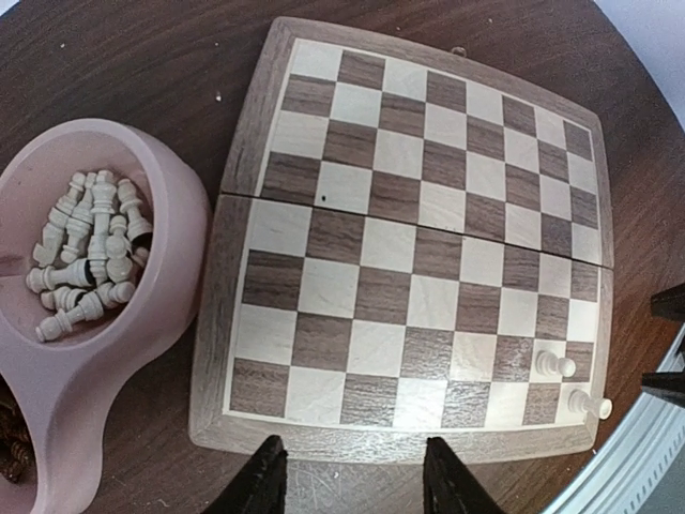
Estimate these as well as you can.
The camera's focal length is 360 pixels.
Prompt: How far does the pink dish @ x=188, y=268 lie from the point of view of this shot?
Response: ~0.179 metres

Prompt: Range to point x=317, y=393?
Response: ~0.188 metres

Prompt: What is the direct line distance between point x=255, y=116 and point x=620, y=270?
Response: ~0.324 metres

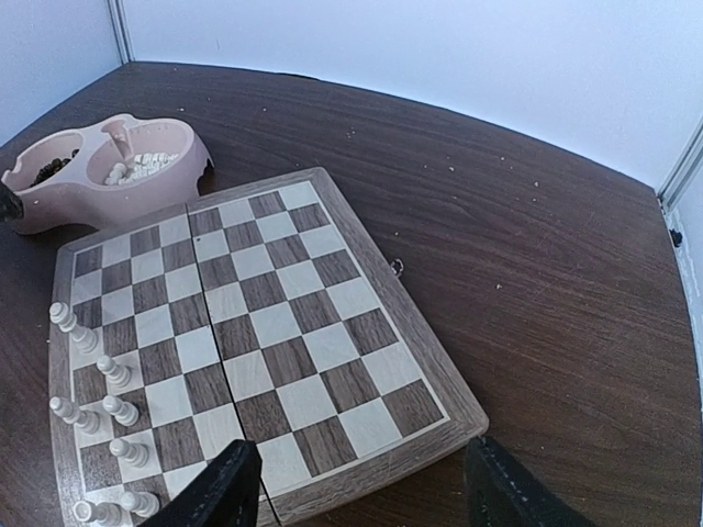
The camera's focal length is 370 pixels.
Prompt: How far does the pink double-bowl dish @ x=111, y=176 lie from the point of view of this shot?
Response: ~0.358 metres

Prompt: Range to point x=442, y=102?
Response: ~0.560 metres

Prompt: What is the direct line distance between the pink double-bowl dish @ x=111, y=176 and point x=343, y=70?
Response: ~0.413 metres

